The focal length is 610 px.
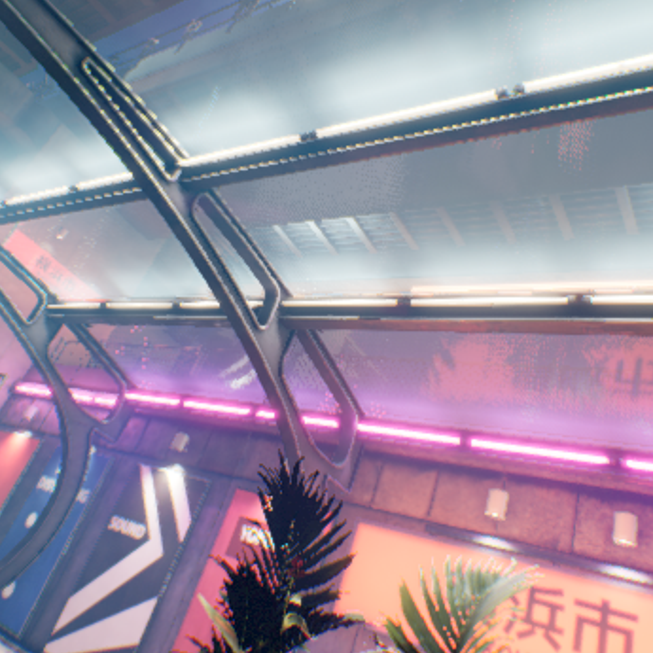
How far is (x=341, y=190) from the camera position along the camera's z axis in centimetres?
1836

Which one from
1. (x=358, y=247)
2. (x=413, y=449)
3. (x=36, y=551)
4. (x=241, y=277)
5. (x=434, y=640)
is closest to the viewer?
(x=434, y=640)

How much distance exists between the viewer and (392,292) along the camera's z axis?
22.6 m

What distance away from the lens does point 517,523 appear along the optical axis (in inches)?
413

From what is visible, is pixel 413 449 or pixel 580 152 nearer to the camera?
pixel 413 449

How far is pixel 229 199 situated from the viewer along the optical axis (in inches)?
818

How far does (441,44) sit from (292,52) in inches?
163

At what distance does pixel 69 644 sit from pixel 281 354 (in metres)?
8.73

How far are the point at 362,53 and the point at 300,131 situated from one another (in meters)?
4.16

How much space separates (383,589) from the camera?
10.8 metres

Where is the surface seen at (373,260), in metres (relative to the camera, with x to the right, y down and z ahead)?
(1.74, -2.59, 22.72)

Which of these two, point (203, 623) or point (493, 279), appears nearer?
point (203, 623)

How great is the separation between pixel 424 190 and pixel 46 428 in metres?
13.6

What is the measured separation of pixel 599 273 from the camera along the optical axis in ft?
58.8

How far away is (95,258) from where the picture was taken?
23.4 meters

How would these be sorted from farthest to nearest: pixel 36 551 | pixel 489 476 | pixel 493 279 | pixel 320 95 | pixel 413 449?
1. pixel 493 279
2. pixel 320 95
3. pixel 36 551
4. pixel 413 449
5. pixel 489 476

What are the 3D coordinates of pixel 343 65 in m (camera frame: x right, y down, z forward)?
(0.46, -7.36, 16.31)

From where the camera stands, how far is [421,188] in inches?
675

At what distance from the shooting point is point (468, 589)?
5.09 metres

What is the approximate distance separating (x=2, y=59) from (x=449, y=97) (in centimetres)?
1654

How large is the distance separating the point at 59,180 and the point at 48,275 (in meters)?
3.62

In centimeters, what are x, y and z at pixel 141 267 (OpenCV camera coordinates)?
(-789, -257, 2521)

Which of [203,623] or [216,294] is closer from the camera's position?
[216,294]
